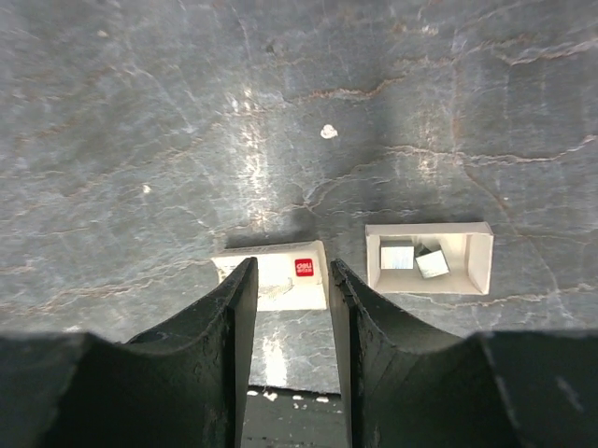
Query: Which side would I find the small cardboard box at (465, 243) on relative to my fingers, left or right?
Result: right
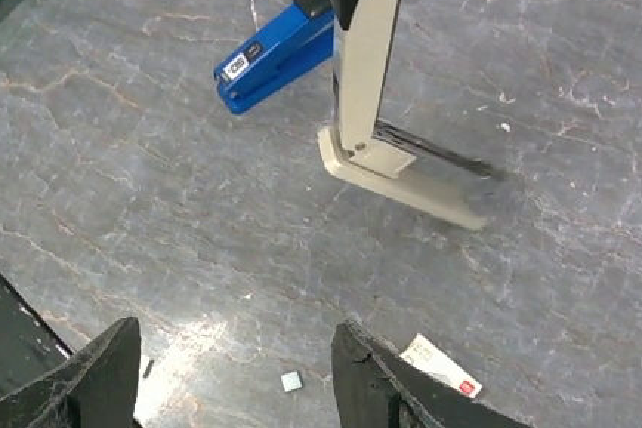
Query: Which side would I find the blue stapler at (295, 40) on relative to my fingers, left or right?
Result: right
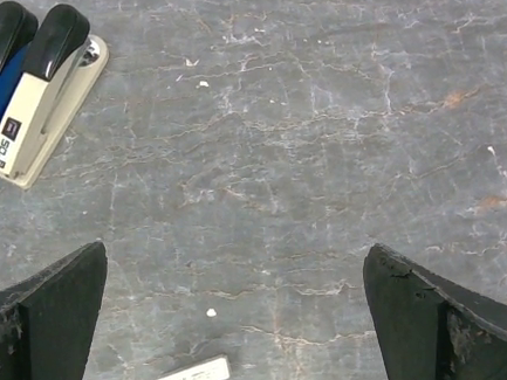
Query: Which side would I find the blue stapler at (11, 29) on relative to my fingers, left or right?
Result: left
